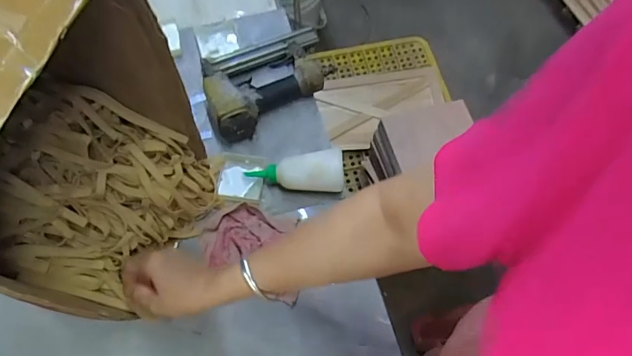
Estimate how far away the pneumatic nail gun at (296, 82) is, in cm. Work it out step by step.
Edges: (206, 106), (336, 67)
True size: about 22.8 cm
Apparent size = sqrt((336 - 206)^2 + (106 - 67)^2) = 136 px
Focal length: about 420 px
Depth = focal length * true size / apparent size = 420 * 22.8 / 136 = 70.4 cm
